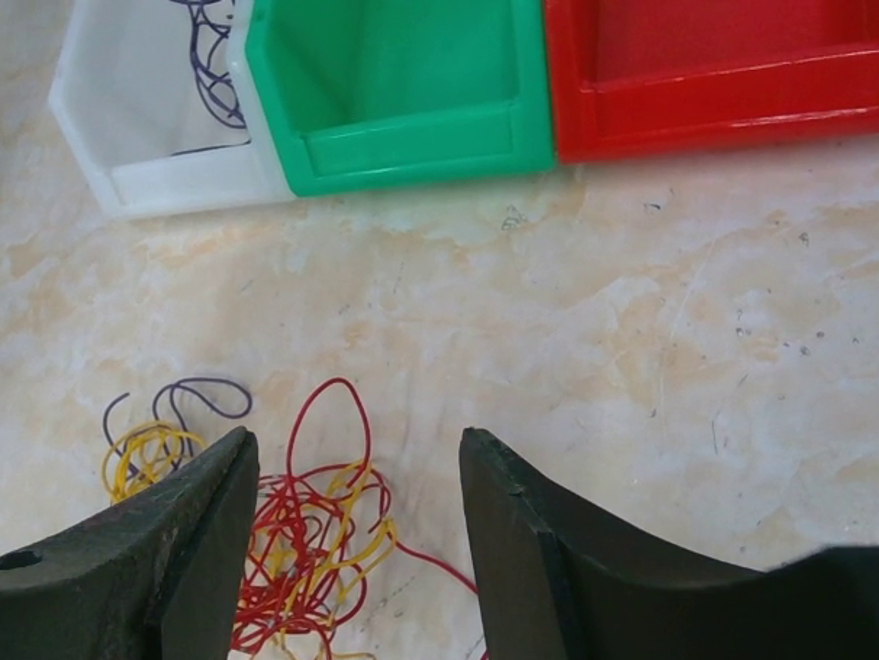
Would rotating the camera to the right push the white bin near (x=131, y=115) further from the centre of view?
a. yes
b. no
a.
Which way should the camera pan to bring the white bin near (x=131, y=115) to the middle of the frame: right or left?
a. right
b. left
b.
